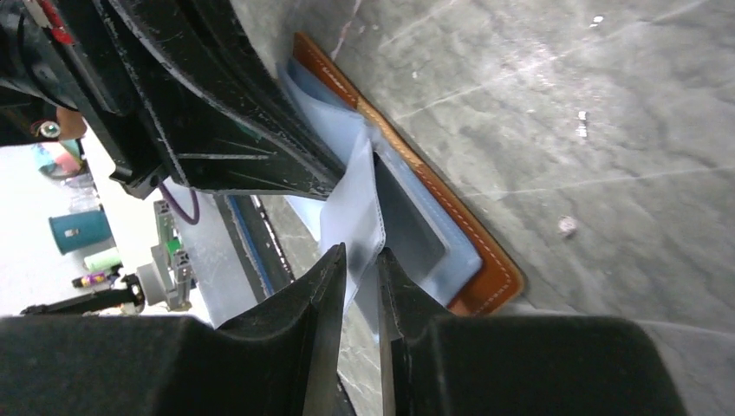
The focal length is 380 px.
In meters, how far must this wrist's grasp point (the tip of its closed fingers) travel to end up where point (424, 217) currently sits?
0.029

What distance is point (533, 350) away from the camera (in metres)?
0.031

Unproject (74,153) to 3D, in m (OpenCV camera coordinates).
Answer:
(-2.046, -0.358, 2.544)

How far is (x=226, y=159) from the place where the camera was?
180 mm

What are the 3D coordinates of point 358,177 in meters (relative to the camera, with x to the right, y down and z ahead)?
(-0.007, -0.013, 0.164)

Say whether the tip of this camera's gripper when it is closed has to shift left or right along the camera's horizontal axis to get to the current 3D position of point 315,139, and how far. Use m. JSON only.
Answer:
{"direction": "left", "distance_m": 0.022}

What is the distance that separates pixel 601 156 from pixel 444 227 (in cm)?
5.9

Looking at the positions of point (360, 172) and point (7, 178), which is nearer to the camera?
point (360, 172)

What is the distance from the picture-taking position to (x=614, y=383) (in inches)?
1.16

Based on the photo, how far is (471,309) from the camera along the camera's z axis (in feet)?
0.459

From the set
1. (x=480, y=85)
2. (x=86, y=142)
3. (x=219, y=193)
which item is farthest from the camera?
(x=86, y=142)

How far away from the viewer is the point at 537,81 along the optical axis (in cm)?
10.5

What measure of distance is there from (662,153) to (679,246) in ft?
0.074

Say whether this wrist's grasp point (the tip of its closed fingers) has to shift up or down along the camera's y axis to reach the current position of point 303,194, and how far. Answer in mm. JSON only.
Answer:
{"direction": "up", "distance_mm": 24}

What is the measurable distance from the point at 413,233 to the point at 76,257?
287.1cm

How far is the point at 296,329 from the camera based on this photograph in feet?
0.222

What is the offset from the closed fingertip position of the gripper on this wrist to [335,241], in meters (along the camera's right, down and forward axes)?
(-0.012, -0.002, 0.027)

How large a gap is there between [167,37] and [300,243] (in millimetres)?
165

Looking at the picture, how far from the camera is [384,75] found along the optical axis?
15.4 cm

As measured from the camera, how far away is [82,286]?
89.43 inches

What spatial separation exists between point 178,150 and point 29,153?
327.5cm

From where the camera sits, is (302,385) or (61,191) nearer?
(302,385)

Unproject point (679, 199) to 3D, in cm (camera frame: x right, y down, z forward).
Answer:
(7.0, -0.1, 8.6)

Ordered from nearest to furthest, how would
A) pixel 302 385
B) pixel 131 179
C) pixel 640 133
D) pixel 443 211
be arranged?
pixel 302 385 → pixel 640 133 → pixel 443 211 → pixel 131 179

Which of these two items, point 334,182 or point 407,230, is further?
point 334,182

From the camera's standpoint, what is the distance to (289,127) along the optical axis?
0.546 ft

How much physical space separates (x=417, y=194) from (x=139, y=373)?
0.126 meters
